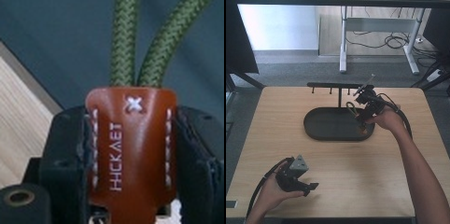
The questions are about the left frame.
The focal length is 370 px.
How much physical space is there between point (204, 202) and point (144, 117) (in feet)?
0.09

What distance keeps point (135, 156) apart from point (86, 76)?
161 mm

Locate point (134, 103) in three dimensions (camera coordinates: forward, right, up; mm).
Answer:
(98, 6, 2)

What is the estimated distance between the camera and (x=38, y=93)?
9.84 inches

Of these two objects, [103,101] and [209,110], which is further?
[209,110]

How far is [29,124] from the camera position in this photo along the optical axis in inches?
9.73

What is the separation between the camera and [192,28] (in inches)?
10.17

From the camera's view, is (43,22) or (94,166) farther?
(43,22)

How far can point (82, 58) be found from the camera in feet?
0.83

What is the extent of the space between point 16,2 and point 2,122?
84 mm

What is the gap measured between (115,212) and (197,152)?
28 mm

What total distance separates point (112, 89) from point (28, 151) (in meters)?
0.16

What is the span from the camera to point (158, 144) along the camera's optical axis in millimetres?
99

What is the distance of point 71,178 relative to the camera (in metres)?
0.07

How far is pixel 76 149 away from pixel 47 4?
0.650 feet

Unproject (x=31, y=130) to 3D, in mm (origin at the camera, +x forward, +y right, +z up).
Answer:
(247, -54, -13)

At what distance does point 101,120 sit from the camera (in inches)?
3.91

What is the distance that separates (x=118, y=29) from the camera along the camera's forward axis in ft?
0.34

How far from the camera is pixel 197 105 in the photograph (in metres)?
0.25

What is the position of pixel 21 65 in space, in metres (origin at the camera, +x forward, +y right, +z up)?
(0.252, -0.062, 0.031)
